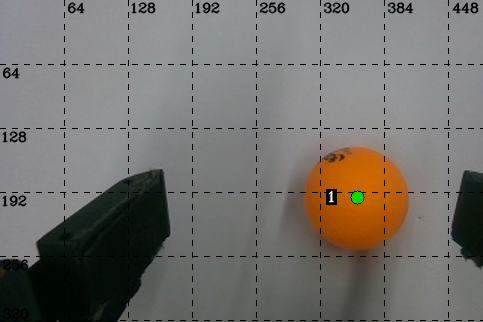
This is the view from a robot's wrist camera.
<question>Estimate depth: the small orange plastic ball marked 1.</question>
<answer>~0.103 m</answer>
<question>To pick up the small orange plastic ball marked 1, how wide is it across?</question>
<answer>~0.039 m</answer>
